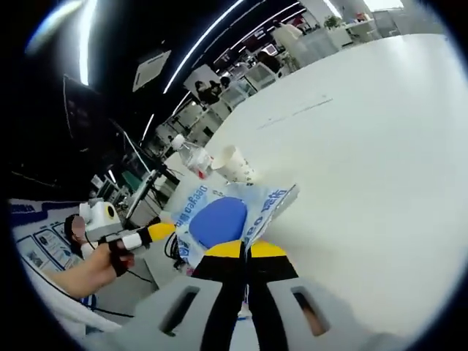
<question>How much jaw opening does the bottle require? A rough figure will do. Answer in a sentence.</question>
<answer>A grasp on the bottle requires a jaw opening of about 6 centimetres.</answer>
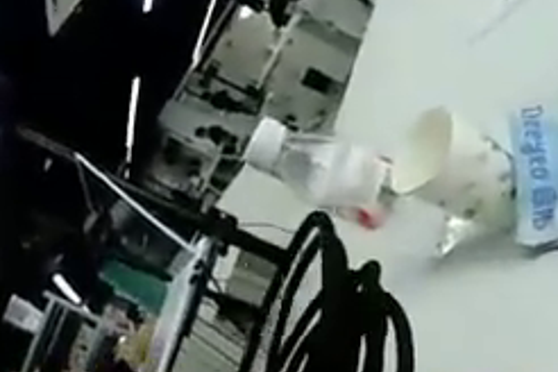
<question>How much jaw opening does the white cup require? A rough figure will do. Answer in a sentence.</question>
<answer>A grasp on the white cup requires a jaw opening of about 5 centimetres.</answer>
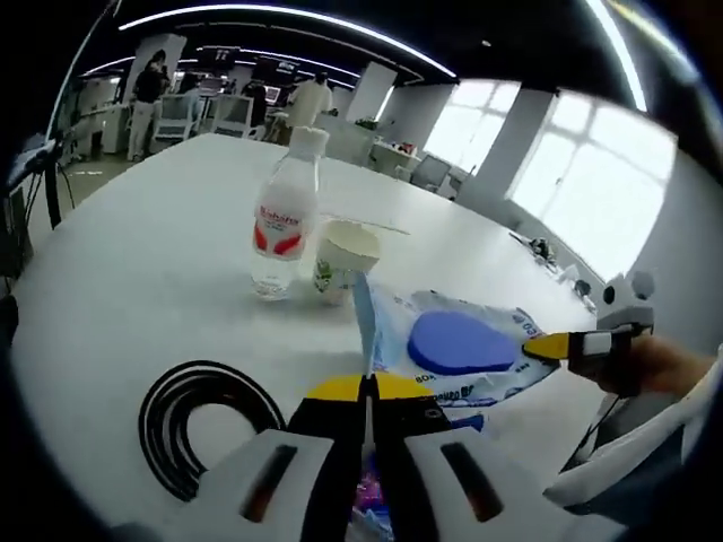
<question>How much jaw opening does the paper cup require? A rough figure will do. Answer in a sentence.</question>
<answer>A grasp on the paper cup requires a jaw opening of about 6 centimetres.</answer>
